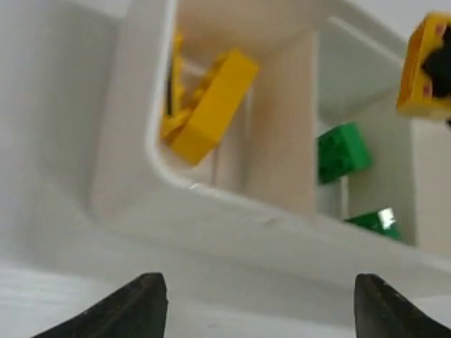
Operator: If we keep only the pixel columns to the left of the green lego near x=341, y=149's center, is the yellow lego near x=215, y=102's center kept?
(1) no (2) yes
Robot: 2
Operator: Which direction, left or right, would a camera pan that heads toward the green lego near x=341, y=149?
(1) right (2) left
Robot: 1
